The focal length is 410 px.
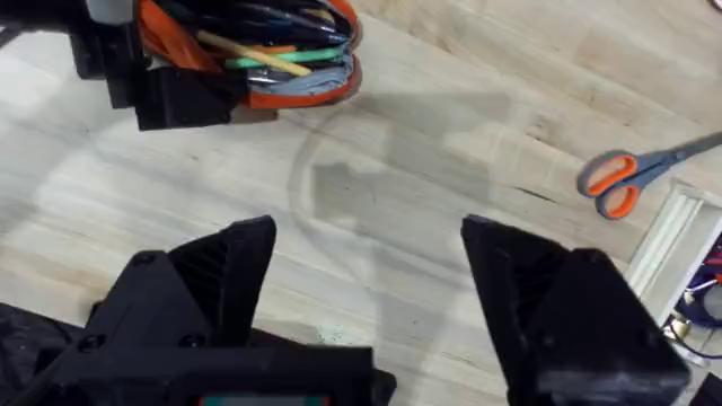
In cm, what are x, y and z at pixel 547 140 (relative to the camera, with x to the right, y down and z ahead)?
(20.8, -6.5, 47.2)

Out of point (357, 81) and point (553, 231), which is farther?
point (553, 231)

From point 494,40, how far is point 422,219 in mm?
212

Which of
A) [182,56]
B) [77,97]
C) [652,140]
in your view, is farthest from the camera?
[652,140]

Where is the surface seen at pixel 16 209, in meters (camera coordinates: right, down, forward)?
(-0.379, 0.013, 0.446)

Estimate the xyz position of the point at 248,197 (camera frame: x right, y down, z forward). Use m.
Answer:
(-0.131, 0.001, 0.463)

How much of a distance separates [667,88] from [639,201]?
0.132m

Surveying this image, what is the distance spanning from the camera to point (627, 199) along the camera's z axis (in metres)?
0.484

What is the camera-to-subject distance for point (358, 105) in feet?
1.478

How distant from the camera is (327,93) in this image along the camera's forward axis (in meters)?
0.393

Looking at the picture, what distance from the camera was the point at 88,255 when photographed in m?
0.462

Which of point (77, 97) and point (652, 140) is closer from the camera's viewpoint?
point (77, 97)

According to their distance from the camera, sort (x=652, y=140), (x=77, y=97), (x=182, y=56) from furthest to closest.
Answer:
(x=652, y=140) → (x=77, y=97) → (x=182, y=56)

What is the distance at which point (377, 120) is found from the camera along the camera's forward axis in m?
0.455

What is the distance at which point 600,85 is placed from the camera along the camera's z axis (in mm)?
463

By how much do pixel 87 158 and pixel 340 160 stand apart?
27.0cm

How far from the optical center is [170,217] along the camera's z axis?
46.1 centimetres

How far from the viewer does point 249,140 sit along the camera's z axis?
45.0 cm

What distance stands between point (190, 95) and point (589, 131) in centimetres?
42.2

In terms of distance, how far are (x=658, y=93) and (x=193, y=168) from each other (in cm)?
53.0

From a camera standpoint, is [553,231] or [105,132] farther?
[553,231]

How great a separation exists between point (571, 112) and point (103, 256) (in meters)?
0.553

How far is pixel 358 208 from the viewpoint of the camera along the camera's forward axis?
0.474 meters
